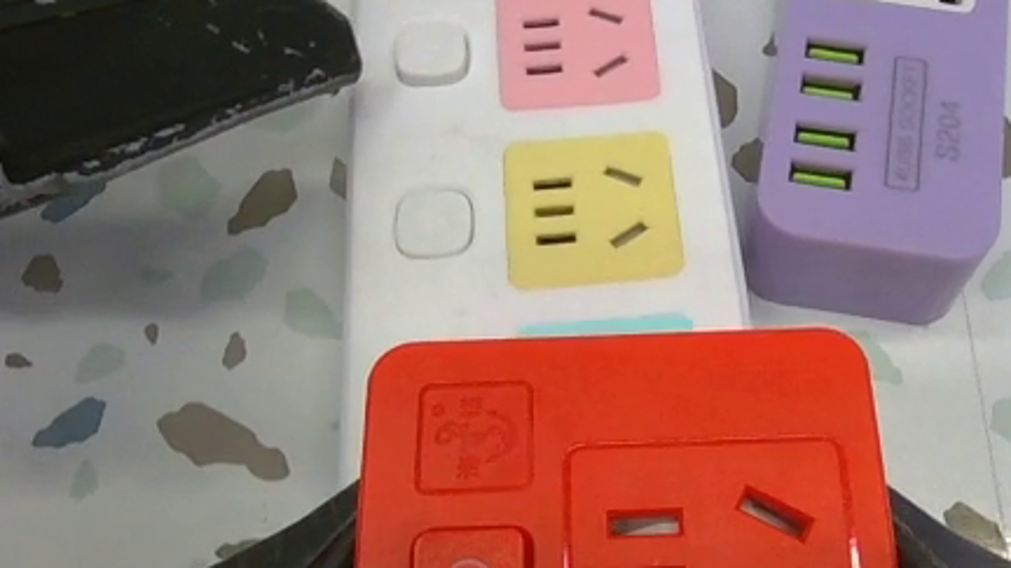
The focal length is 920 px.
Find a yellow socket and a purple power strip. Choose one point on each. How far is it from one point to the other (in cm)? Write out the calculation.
Yellow socket: at (583, 206), depth ≈ 17.1 cm
Purple power strip: at (899, 101), depth ≈ 18.2 cm
Offset across the image ≈ 6.6 cm
Depth offset = 18.2 - 17.1 = 1.1 cm
Distance = √(offset across the image² + depth offset²) = √(6.6² + 1.1²) = 6.7 cm
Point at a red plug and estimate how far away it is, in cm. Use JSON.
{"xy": [619, 499], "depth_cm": 9.9}
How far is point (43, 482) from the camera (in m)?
0.18
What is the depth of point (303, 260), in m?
0.20
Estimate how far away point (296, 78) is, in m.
0.16
